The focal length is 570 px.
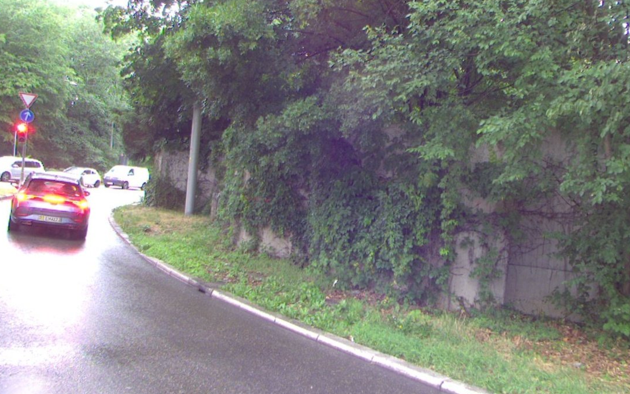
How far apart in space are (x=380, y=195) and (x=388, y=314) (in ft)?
6.24

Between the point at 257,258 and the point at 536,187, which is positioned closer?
the point at 536,187

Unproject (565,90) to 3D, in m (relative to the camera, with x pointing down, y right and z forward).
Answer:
(-1.05, 2.55, 5.73)

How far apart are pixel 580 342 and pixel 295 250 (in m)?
7.23

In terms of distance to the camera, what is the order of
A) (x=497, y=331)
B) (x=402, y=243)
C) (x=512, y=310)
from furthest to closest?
(x=512, y=310) > (x=402, y=243) > (x=497, y=331)

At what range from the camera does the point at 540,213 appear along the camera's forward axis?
9902 mm

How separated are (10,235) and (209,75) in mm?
6985

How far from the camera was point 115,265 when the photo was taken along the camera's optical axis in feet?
38.2

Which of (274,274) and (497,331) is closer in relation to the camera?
(497,331)

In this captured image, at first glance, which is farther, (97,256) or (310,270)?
(97,256)

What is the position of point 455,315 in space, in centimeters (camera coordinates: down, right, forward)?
(179, 220, 884)

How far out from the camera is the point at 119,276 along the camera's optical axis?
10331mm

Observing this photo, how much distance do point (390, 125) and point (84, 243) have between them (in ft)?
27.5

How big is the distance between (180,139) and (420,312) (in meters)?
19.3

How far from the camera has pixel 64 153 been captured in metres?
65.2

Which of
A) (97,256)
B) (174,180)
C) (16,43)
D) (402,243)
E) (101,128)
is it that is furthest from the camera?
(101,128)

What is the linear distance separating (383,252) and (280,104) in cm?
343

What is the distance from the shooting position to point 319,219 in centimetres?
1045

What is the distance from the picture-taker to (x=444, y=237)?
933 cm

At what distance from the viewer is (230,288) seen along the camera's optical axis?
9.91 meters

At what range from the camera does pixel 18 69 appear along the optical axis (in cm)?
5856

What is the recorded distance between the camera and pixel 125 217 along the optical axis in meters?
20.7

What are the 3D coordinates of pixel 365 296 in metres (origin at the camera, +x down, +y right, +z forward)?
(1.62, 0.85, 9.66)
